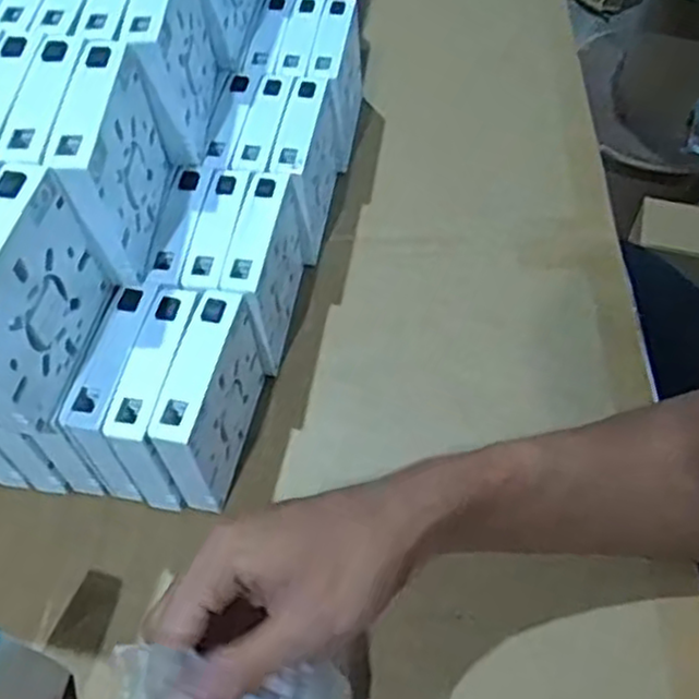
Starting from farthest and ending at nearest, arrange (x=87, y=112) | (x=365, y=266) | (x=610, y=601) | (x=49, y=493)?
(x=365, y=266) > (x=49, y=493) > (x=610, y=601) > (x=87, y=112)

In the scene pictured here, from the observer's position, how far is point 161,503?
0.424 meters

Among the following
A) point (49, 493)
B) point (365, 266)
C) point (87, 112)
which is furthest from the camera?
point (365, 266)

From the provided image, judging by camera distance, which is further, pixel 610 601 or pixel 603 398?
pixel 603 398

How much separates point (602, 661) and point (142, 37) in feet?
1.236

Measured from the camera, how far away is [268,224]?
429mm

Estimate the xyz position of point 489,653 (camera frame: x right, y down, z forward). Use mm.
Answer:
(68, 146, 381)

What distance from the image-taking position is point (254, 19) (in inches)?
20.47

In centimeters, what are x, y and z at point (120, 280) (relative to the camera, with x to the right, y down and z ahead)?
(-11.7, -3.5, 40.2)

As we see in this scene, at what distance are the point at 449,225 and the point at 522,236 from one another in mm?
50

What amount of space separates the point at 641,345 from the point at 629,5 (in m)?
1.537

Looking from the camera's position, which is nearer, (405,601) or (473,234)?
(405,601)

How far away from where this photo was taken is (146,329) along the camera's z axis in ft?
1.282

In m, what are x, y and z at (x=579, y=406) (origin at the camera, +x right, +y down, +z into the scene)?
(0.136, 0.033, 0.458)

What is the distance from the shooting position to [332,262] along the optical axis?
51.2 cm

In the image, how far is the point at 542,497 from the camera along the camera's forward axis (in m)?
0.352

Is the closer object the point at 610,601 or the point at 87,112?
the point at 87,112

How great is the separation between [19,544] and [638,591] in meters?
0.320

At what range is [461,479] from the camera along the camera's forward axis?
0.342m

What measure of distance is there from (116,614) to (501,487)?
0.207m

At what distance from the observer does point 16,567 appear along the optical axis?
0.418 m

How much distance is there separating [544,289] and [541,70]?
0.853 feet

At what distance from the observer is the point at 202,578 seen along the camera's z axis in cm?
32.7
